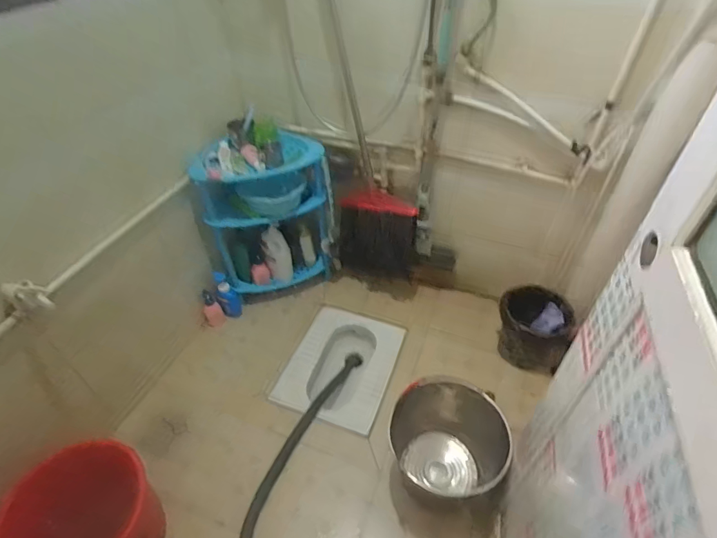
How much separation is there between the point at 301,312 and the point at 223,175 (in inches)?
26.11

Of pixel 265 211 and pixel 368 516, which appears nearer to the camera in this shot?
pixel 368 516

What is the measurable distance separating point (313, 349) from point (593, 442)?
1172mm

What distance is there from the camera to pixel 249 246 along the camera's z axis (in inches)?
69.60

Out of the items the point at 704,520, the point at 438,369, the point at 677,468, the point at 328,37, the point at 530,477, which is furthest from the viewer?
the point at 438,369

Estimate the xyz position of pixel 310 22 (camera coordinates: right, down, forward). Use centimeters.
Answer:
(-16.8, -85.9, 146.3)

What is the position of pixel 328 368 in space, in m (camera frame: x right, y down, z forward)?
(-0.125, 0.414, 1.744)

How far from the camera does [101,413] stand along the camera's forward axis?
1.320 meters

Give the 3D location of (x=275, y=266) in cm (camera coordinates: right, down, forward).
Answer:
(-36.8, -1.0, 186.2)

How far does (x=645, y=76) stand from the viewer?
1142mm

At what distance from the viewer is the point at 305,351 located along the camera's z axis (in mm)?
1682

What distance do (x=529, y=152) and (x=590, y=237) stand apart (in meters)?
0.358

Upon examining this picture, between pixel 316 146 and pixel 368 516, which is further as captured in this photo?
pixel 316 146

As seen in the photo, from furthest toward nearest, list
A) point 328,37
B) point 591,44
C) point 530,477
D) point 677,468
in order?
point 328,37 → point 591,44 → point 530,477 → point 677,468

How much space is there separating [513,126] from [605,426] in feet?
3.470

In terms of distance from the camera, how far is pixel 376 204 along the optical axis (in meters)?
1.703

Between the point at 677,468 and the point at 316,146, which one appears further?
the point at 316,146

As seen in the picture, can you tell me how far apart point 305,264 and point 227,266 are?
34.5 centimetres

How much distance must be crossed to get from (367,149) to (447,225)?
44.8 centimetres

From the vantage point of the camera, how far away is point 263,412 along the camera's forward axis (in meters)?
1.486

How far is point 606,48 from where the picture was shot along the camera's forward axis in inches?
45.83

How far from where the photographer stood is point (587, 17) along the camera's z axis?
3.760 ft

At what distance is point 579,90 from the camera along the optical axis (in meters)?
1.244
